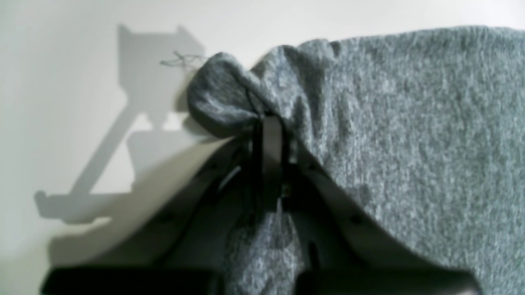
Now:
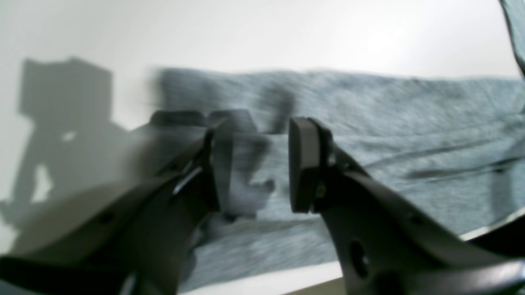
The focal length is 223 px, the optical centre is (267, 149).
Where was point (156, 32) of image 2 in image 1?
out of view
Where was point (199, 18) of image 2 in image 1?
out of view
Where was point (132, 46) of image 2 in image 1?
out of view
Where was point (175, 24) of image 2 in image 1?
out of view
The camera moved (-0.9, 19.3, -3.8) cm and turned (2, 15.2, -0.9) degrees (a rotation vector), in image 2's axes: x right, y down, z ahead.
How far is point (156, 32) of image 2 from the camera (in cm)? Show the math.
In image 1: out of view, so can't triangulate
Estimated depth ≈ 14.2 cm
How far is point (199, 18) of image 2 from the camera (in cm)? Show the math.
In image 1: out of view, so can't triangulate
Estimated depth ≈ 14.9 cm
